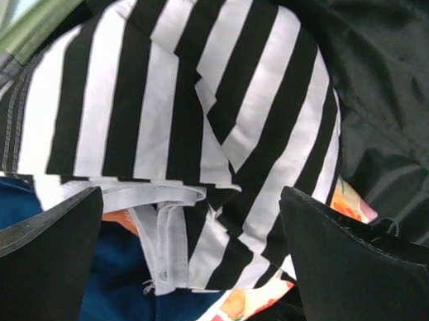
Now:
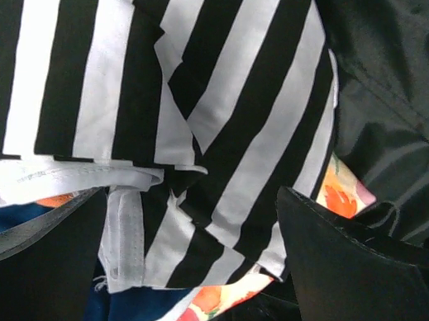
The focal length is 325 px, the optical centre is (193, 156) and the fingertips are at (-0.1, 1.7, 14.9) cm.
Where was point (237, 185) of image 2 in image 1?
[263, 201]
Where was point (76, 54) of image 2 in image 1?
[133, 96]
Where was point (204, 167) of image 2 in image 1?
[239, 186]
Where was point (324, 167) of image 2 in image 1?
[332, 186]
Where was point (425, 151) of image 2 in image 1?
[417, 172]
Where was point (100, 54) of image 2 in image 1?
[153, 95]
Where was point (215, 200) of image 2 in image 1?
[245, 213]
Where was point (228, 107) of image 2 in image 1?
[254, 137]
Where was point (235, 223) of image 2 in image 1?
[262, 233]
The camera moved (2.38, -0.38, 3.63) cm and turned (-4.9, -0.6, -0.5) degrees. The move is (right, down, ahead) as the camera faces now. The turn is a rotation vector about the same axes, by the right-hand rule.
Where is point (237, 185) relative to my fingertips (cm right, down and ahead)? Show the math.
Match in image 1: (263, 201)
Lens distortion: small
Without the rotation = (263, 201) rotated by (4.9, 0.6, 0.5) degrees = (266, 174)
Shift in x = 266 - 237 = 29 px
Pixels from centre = 266 - 193 = 73 px
Depth = (focal length * move right - pixels from centre * move ahead) / shift = (325 * 2.38 - 73 * 3.63) / 29 = (773.5 - 264.99) / 29 = 508.51 / 29 = 17.5 cm
Right of the camera = (x - centre x) * depth / focal length = (237 - 193) * 17.5 / 325 = 2.4 cm
Down from the camera = (y - centre y) * depth / focal length = (185 - 156) * 17.5 / 325 = 1.6 cm
Offset = (right, down, depth) - fingertips = (2.4, 1.6, 17.5) - (-0.1, 1.7, 14.9) = (2.5, -0.1, 2.6) cm
Would closing now pinch that exact spot? no
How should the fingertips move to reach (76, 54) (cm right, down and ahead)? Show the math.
Match in image 1: (133, 96)
Lens distortion: small
Without the rotation = (133, 96) rotated by (4.9, 0.6, 0.5) degrees = (136, 66)
Shift in x = 136 - 76 = 60 px
Pixels from centre = 136 - 193 = -57 px
Depth = (focal length * move right - pixels from centre * move ahead) / shift = (325 * 2.38 - (-57) * 3.63) / 60 = (773.5 - (-206.91)) / 60 = 980.41 / 60 = 16.3 cm
Right of the camera ≈ -5.9 cm
Down from the camera ≈ -5.3 cm
Offset = (right, down, depth) - fingertips = (-5.9, -5.3, 16.3) - (-0.1, 1.7, 14.9) = (-5.8, -7.0, 1.4) cm
Would closing now pinch that exact spot? no
